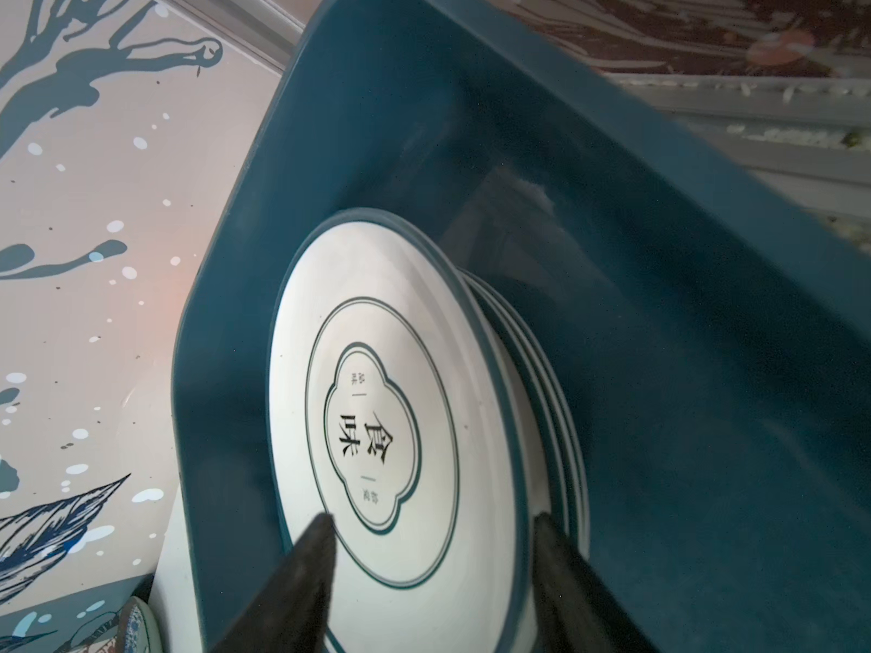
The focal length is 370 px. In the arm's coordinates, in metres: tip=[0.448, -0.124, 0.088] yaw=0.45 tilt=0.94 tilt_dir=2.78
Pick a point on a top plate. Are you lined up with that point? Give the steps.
Top plate: at (392, 395)
Going straight down, the gripper lands at: (488, 505)
Gap right in the image ~ -0.050 m
Gap up in the image ~ 0.031 m
Image right, in the arm's axes = (cos(yaw), sin(yaw)) = (cos(0.45), sin(0.45)) = (0.900, 0.435)
Image up, in the arm's axes = (-sin(yaw), cos(yaw)) = (-0.435, 0.900)
Move = gap right * image right + gap up * image up = -0.050 * (0.900, 0.435) + 0.031 * (-0.435, 0.900) = (-0.058, 0.006) m
Target = tip + move = (0.448, -0.124) + (-0.058, 0.006) = (0.390, -0.118) m
Distance to move = sqrt((-0.058)**2 + 0.006**2) = 0.058 m
Lined up (within 0.02 m)? 0.058 >= 0.02, so no
